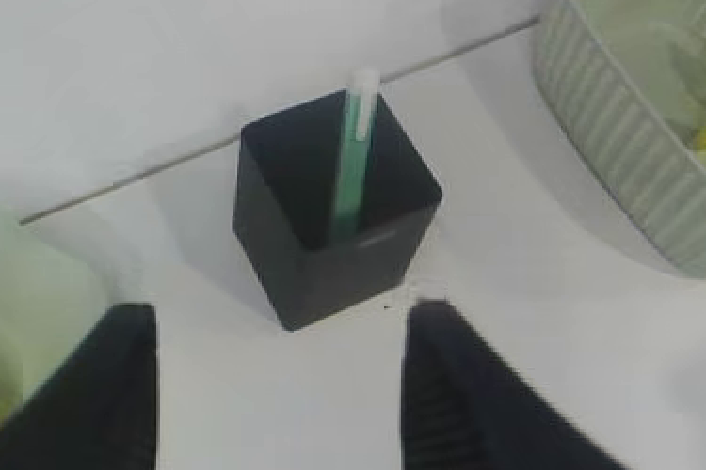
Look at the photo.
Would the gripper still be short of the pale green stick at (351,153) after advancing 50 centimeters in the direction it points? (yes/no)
No
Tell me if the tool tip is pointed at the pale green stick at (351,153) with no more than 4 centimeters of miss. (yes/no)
No
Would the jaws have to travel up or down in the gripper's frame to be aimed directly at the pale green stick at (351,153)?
Down
